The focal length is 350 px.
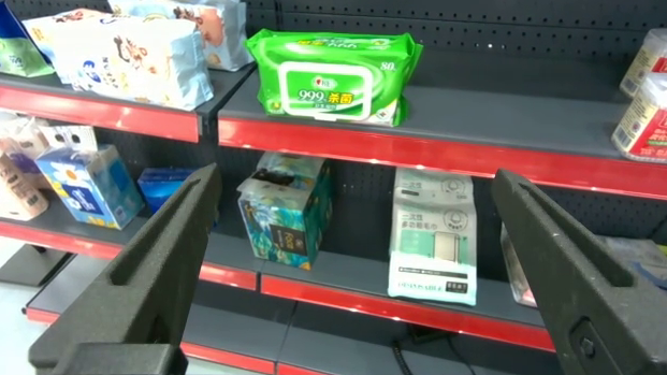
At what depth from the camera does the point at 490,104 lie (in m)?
0.508

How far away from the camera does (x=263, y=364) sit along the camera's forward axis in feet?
2.968

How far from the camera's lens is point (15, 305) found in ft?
3.658

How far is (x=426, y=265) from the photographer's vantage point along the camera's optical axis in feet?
2.270

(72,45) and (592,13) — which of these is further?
(592,13)

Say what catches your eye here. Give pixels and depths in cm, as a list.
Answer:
- green wipes pack [333,75]: 41.8 cm

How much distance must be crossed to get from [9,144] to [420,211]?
89.1cm

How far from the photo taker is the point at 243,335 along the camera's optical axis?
943mm

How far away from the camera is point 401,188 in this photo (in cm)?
76.1

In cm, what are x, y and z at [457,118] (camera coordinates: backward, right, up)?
(-47.3, 16.4, 9.1)

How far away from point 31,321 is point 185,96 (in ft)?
3.571

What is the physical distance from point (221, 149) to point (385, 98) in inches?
21.54

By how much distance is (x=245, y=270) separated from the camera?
72.7 centimetres

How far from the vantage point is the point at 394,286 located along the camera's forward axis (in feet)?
2.237

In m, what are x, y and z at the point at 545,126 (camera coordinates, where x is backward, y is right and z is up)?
(-0.465, 0.277, 0.080)

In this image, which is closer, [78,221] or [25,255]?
[78,221]

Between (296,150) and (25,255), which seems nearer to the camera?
(296,150)

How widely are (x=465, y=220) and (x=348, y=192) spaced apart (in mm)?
299
